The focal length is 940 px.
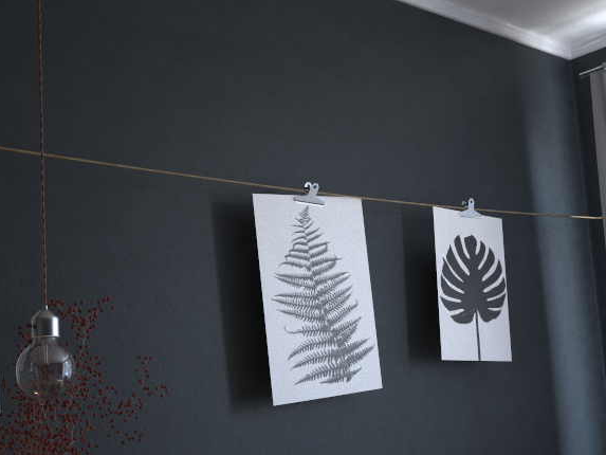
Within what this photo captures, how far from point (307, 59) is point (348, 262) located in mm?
747

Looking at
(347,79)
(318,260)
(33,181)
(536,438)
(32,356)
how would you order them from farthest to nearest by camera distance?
(536,438) > (347,79) > (318,260) > (33,181) > (32,356)

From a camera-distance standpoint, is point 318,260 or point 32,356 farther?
point 318,260

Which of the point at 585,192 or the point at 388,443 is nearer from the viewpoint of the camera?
the point at 388,443

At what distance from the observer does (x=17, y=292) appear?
2505mm

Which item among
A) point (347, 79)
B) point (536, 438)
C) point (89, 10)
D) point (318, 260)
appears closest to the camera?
point (89, 10)

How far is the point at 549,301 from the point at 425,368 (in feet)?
2.82

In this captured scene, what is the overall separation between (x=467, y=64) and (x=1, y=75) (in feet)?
6.63

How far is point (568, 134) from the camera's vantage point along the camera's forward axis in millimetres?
4318

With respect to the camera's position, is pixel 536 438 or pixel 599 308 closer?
pixel 536 438

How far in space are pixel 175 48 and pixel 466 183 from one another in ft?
4.51

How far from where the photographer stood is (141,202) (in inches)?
110

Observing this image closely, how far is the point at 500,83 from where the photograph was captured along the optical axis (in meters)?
4.05

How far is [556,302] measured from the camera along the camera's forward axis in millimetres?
4018

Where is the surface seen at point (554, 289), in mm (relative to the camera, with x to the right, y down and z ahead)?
(1099, 269, 4024)

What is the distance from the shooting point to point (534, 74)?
13.9ft

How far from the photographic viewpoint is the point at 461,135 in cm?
381

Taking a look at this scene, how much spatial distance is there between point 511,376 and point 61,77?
82.2 inches

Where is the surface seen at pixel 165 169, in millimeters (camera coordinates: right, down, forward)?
(-412, -172, 2872)

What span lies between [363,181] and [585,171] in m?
1.44

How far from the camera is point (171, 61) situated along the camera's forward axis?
296 cm

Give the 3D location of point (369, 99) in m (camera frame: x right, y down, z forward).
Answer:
(0.25, -0.47, 3.50)

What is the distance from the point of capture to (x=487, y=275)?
3.57 metres
